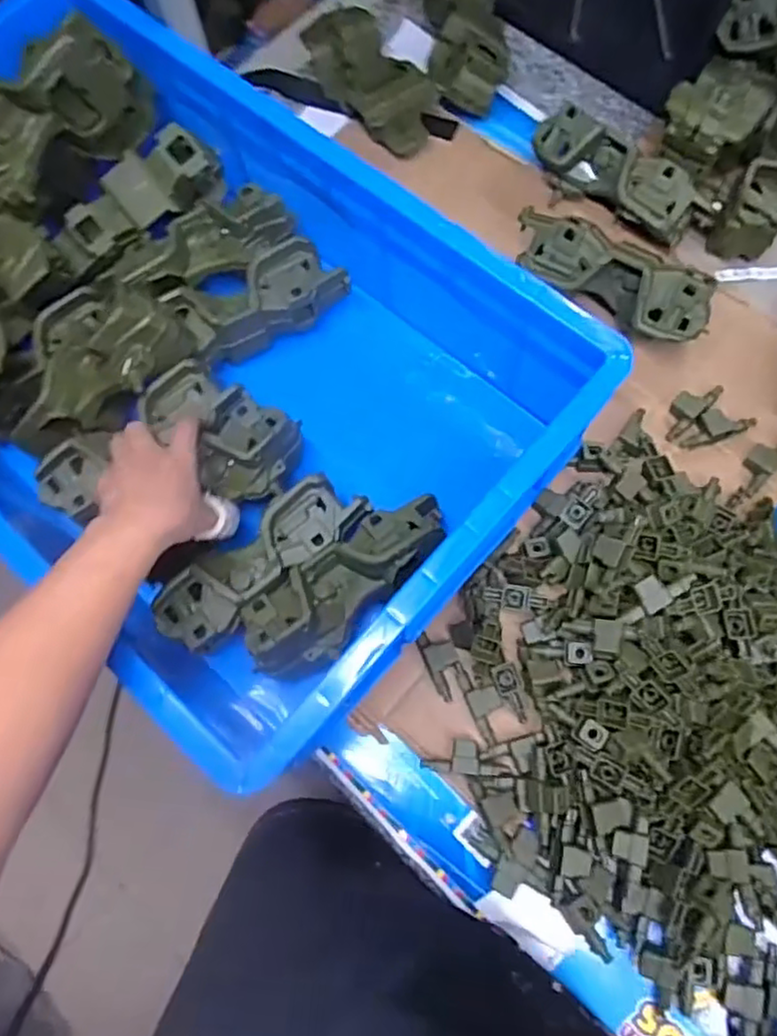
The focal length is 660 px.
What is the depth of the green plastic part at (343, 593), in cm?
50.9
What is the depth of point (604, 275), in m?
0.565
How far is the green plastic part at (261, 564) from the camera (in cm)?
52.4
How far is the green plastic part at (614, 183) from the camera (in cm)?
62.8
